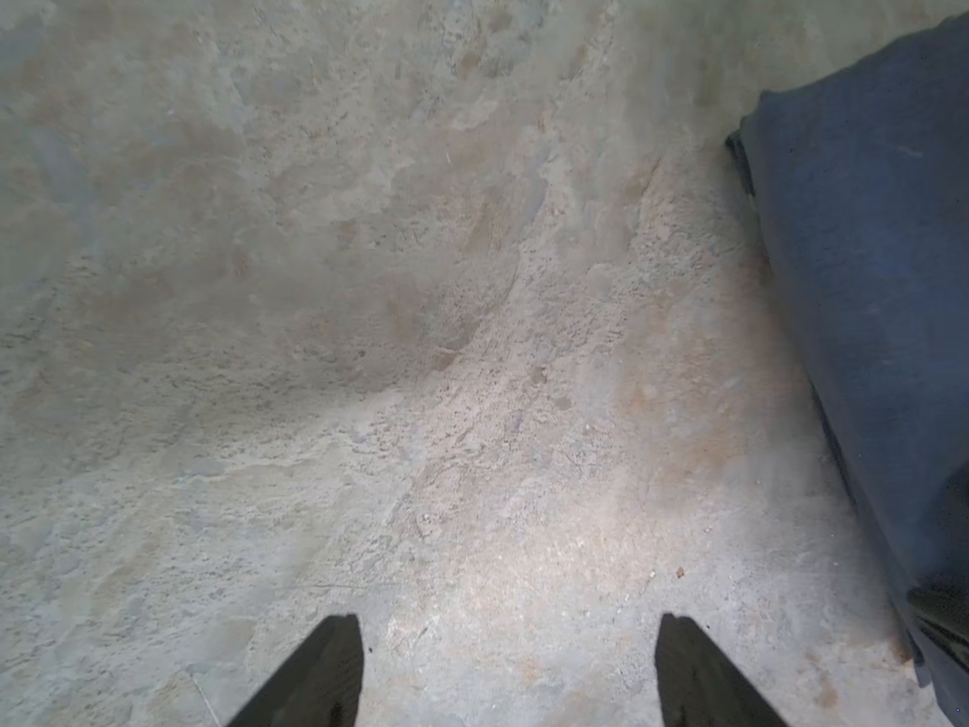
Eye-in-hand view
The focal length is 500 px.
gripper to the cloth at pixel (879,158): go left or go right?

right

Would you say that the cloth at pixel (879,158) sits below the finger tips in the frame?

no

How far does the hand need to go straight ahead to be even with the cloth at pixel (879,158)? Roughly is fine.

4 inches

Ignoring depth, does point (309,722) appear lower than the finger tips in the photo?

yes

